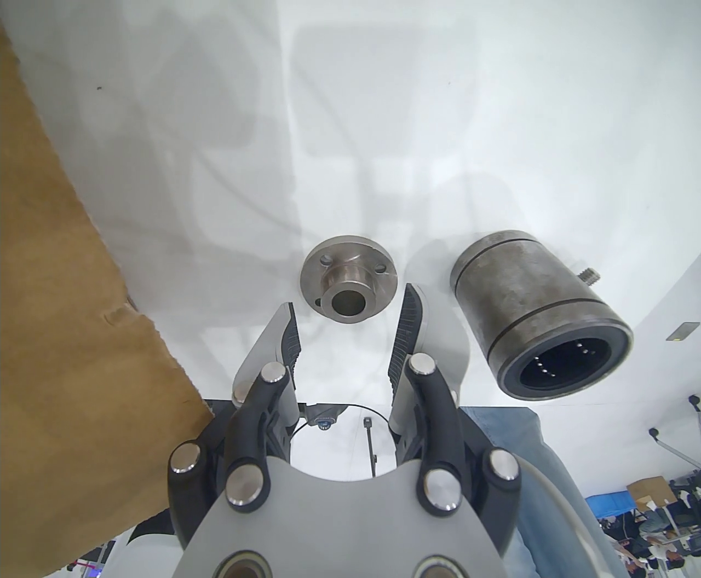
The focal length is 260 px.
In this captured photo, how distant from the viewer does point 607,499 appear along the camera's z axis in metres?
2.172

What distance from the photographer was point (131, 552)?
13.13 inches
